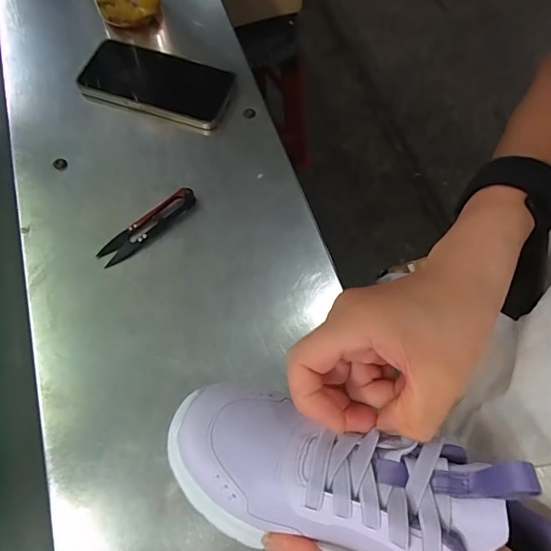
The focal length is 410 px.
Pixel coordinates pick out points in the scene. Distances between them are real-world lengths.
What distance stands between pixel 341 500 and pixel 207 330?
0.191 metres

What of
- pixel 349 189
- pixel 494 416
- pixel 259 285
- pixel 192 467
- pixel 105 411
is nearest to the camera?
pixel 192 467

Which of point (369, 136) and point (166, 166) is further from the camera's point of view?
point (369, 136)

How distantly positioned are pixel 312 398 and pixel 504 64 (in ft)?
4.884

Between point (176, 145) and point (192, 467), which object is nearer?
point (192, 467)

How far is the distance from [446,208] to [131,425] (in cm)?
109.7

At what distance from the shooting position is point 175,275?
0.369m

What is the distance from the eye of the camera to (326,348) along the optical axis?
0.659 ft

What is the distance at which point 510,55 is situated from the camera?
129.4 centimetres

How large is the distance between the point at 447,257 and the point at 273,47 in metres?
0.749

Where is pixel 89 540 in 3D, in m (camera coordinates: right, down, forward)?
(-0.131, 0.186, 0.291)

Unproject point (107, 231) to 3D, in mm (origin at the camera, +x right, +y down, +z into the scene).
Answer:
(-155, -41, 382)

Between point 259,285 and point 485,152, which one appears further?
point 485,152

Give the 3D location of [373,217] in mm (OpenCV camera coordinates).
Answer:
(281, -166, 1190)

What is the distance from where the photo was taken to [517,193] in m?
0.234

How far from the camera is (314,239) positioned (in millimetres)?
395

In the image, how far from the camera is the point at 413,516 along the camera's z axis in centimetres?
18.6

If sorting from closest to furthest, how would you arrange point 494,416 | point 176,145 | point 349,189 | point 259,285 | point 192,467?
point 192,467
point 494,416
point 259,285
point 176,145
point 349,189

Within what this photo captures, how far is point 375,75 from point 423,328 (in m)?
1.313

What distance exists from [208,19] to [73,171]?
24.4cm

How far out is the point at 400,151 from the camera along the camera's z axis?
1264mm

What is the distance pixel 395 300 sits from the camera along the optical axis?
0.203 meters

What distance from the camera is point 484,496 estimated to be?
18.4 centimetres
